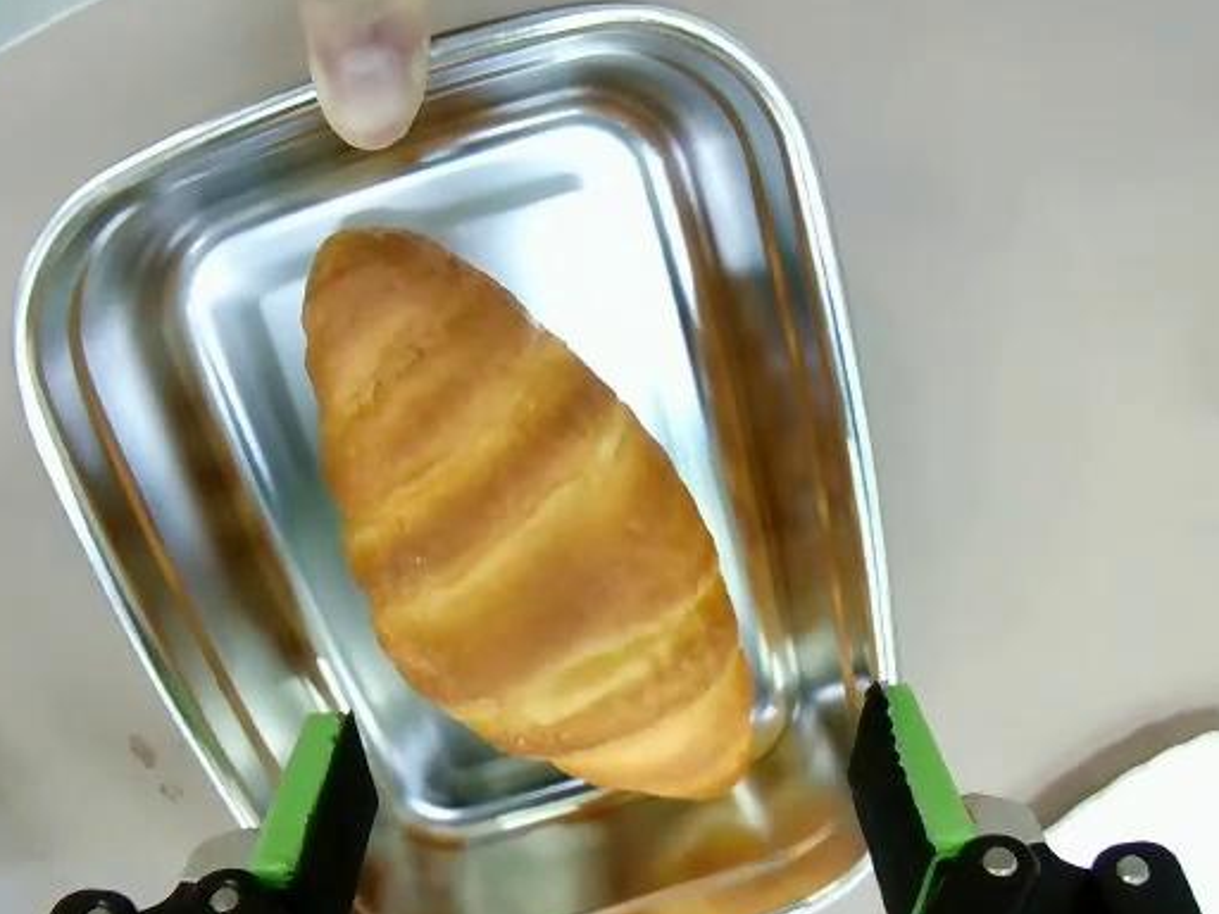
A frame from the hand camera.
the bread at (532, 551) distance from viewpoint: 149mm
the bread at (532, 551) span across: 59mm
